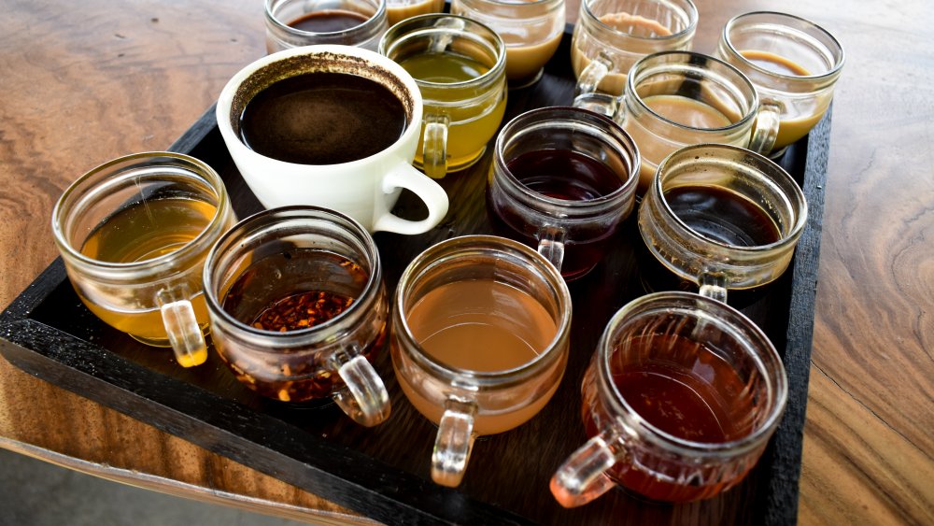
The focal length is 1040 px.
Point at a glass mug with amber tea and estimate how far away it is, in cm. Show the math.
Location: (477, 340)
Opposite edges: (451, 486), (498, 237)
Size in pixels = sqrt((498 - 451)^2 + (486 - 237)^2) = 253 px
Physical size ≈ 8.9 cm
Depth = focal length * physical size / size in pixels = 1040 * 8.9 / 253 = 36.6 cm
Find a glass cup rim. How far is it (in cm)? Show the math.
Location: (722, 320)
Opposite edges: (604, 332), (784, 410)
Size in pixels = sqrt((784 - 604)^2 + (410 - 332)^2) = 196 px
Physical size ≈ 6.5 cm
Depth = focal length * physical size / size in pixels = 1040 * 6.5 / 196 = 34.5 cm
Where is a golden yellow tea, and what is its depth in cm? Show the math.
Location: (146, 245)
Opposite edges: (134, 336), (157, 200)
Size in pixels = sqrt((157 - 134)^2 + (336 - 200)^2) = 138 px
Physical size ≈ 5.4 cm
Depth = focal length * physical size / size in pixels = 1040 * 5.4 / 138 = 40.7 cm
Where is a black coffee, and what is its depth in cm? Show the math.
Location: (322, 119)
Opposite edges: (240, 124), (404, 115)
Size in pixels = sqrt((404 - 240)^2 + (124 - 115)^2) = 164 px
Physical size ≈ 6.7 cm
Depth = focal length * physical size / size in pixels = 1040 * 6.7 / 164 = 42.5 cm
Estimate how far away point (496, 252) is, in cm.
37.3
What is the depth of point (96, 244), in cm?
39.5
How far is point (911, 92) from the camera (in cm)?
57.2
